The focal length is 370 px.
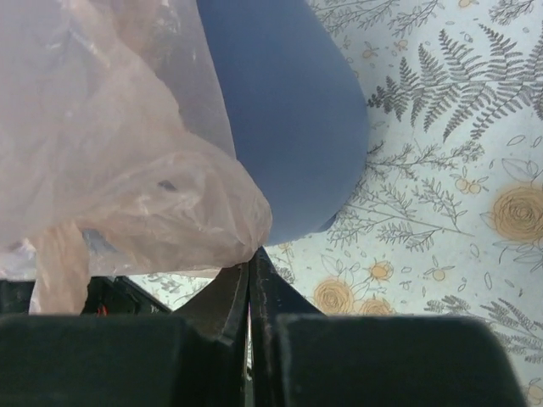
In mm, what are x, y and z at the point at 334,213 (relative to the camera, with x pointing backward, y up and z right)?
(-342, -9, 58)

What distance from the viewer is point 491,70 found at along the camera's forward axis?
0.31m

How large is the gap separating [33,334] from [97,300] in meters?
0.56

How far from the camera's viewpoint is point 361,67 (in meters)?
0.37

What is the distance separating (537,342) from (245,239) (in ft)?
0.84

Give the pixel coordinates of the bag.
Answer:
[59, 144]

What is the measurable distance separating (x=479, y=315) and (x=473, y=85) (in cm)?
18.7

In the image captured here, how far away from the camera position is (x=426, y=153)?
327 mm

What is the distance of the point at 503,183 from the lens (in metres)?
0.29

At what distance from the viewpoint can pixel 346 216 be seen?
35.8 centimetres

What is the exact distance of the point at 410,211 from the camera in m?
0.33

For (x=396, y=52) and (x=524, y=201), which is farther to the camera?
(x=396, y=52)

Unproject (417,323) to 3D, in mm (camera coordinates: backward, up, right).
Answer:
(-33, -11, 13)

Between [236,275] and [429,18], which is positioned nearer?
[236,275]

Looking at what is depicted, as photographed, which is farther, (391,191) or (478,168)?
(391,191)

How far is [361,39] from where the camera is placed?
373 mm

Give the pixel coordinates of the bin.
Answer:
(296, 127)

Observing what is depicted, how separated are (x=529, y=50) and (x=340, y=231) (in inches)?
8.23

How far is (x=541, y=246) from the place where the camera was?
0.28 metres
